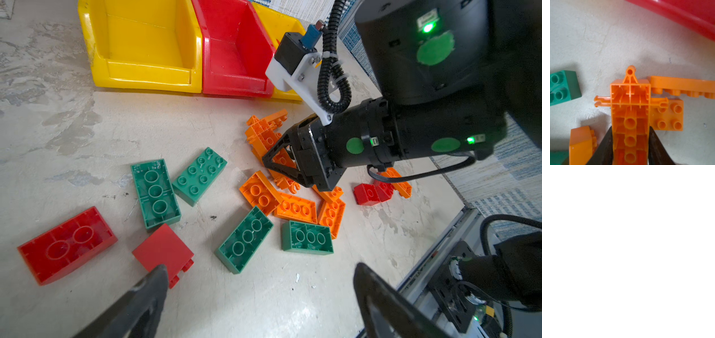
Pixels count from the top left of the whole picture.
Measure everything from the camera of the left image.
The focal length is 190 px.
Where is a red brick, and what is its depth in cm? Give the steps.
Pixel: (162, 248)
Edges: (148, 237), (179, 272)
Size in the image = sqrt((179 - 148)**2 + (272 - 237)**2) = 47 px
Physical size ~ 3.8 cm
Depth = focal length * physical size / size in the image = 190 * 3.8 / 47 = 15.4 cm
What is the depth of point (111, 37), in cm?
28.1
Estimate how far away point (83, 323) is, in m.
0.146
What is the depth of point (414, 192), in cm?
43.8
